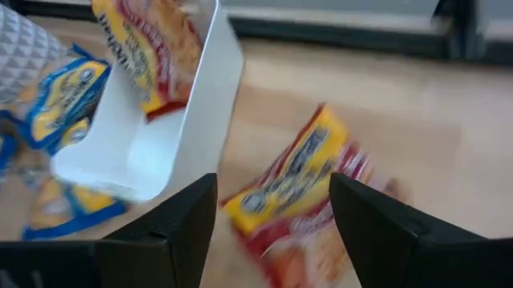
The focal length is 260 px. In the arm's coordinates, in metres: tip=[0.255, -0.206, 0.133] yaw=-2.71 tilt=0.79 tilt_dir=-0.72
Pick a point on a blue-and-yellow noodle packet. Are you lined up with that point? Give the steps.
Blue-and-yellow noodle packet: at (59, 98)
Going straight down, the gripper lands at: (317, 208)
Offset right in the picture ≈ -0.321 m
Offset up in the picture ≈ 0.151 m
Picture right, in the arm's axes = (cos(yaw), sin(yaw)) = (cos(-2.71), sin(-2.71)) = (-0.908, -0.418)
Picture up, in the arm's axes = (-sin(yaw), cos(yaw)) = (0.418, -0.908)
Move = offset right · picture right + offset up · picture up = -0.321 · (-0.908, -0.418) + 0.151 · (0.418, -0.908) = (0.355, -0.003) m
Goal = tip + move = (0.255, -0.206) + (0.355, -0.003) = (0.610, -0.209) m
Distance to move = √(0.355² + (-0.003)²) = 0.355 m
Lined up (within 0.02 m)? 0.355 ≥ 0.02, so no
